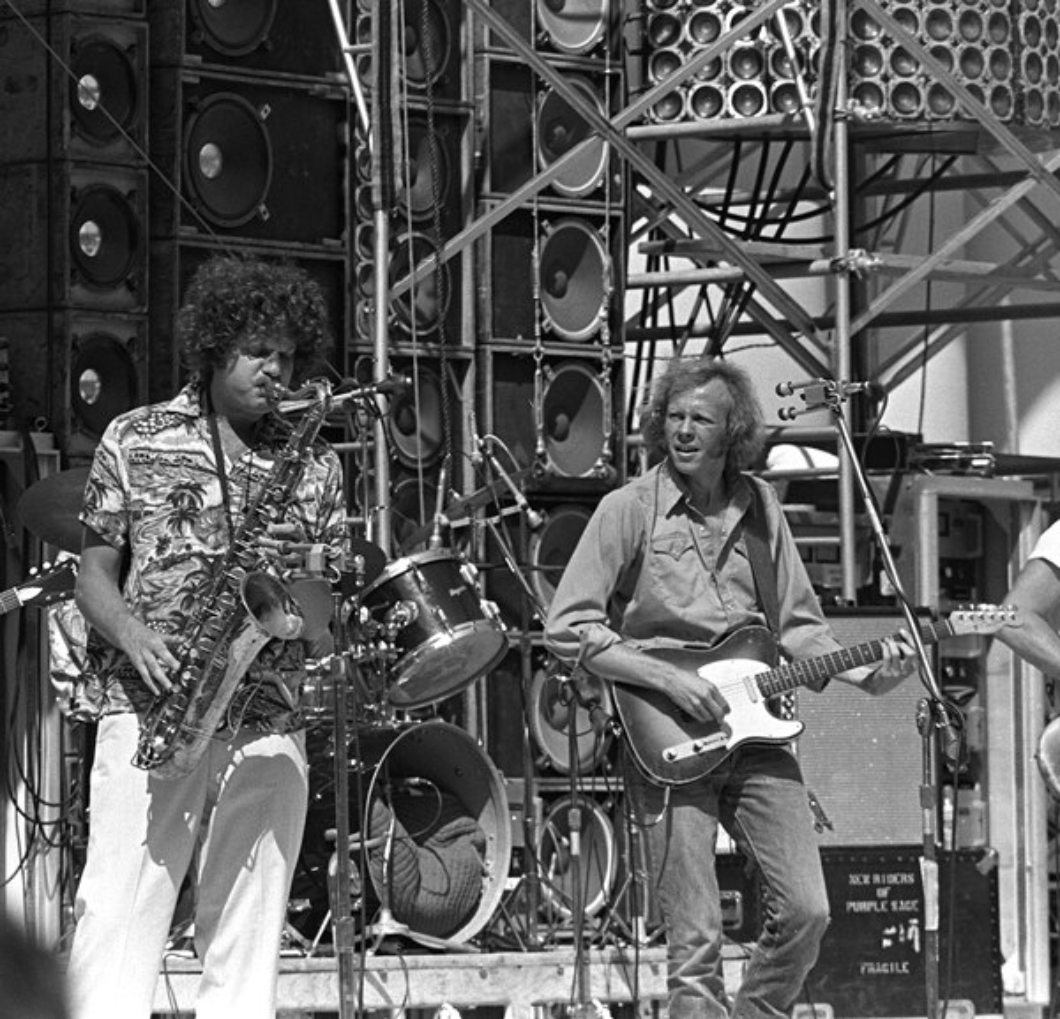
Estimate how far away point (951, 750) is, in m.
11.008
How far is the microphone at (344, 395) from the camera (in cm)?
917.2
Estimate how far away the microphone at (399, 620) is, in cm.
1237.5
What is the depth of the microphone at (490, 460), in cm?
1396.9
